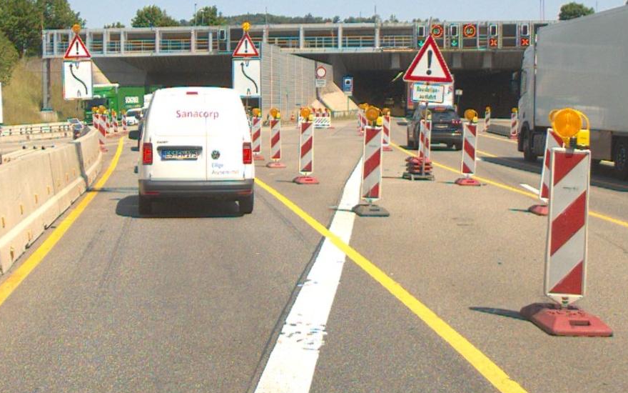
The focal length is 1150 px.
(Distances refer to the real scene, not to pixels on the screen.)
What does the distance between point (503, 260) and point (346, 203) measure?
675 cm

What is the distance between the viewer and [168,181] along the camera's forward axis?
1626 centimetres

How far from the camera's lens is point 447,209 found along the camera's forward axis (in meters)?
18.5

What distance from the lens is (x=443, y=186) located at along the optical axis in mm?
23774

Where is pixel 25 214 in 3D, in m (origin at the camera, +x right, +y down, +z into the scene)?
(-3.29, 0.19, 12.98)

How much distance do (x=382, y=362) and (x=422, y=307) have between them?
194cm

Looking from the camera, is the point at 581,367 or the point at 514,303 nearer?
the point at 581,367

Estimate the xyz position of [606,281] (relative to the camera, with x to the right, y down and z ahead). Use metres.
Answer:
(2.69, 0.73, 10.90)

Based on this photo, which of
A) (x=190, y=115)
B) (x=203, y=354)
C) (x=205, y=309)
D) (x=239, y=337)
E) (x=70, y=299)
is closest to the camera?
(x=203, y=354)

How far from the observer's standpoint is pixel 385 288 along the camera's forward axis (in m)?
10.1

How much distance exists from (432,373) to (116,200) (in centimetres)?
1337

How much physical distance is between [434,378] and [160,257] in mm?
5862

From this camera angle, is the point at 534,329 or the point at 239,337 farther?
the point at 534,329

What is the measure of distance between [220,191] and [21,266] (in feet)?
17.4

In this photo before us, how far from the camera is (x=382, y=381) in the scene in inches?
263

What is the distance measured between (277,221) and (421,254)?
13.0 feet

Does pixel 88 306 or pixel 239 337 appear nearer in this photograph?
pixel 239 337

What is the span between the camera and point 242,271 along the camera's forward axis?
36.2 feet

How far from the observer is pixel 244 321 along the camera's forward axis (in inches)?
333

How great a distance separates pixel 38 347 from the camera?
7595 mm

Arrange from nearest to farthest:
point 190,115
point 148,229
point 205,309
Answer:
point 205,309 → point 148,229 → point 190,115

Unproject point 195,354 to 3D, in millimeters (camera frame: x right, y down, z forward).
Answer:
(-756, 952, 7356)

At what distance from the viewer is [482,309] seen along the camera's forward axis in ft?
30.5
